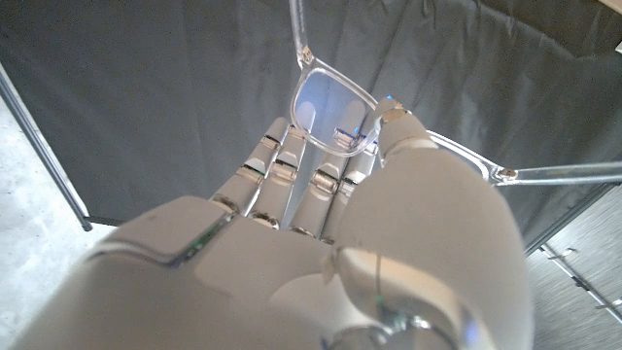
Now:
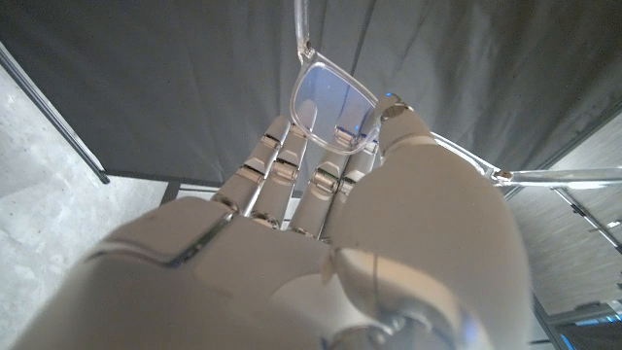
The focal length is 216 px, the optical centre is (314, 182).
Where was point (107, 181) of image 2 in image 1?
[89, 228]
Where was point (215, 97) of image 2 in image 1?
[217, 154]
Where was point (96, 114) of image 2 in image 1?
[94, 161]
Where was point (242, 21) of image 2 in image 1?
[252, 91]
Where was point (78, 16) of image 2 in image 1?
[99, 76]
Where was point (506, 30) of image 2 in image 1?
[492, 114]
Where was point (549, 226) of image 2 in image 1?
[553, 298]
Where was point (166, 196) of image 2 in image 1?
hidden
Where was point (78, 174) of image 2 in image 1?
[59, 219]
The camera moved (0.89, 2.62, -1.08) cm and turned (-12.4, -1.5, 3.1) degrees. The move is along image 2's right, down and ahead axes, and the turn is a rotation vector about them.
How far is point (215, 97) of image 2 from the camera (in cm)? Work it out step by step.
In image 1: (217, 154)
Lens distortion: small, but non-square pixels can throw off triangulation
Estimated depth: about 55.7 cm
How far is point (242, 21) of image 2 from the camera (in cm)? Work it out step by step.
In image 1: (252, 91)
Lens distortion: small, but non-square pixels can throw off triangulation
Estimated depth: about 43.8 cm
